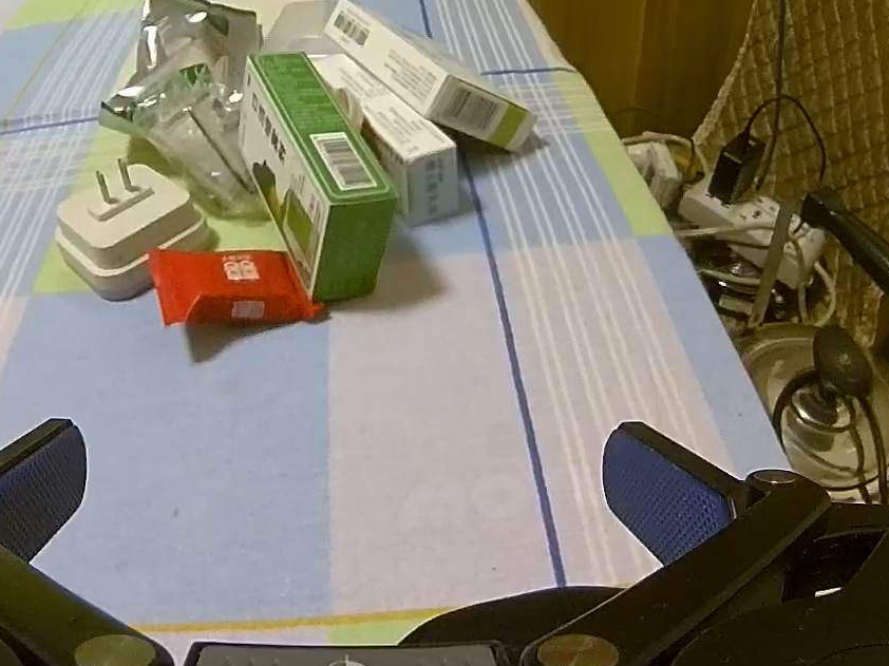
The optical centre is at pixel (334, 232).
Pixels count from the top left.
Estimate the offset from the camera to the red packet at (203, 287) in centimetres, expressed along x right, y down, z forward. (-5.6, 2.1, 31.9)
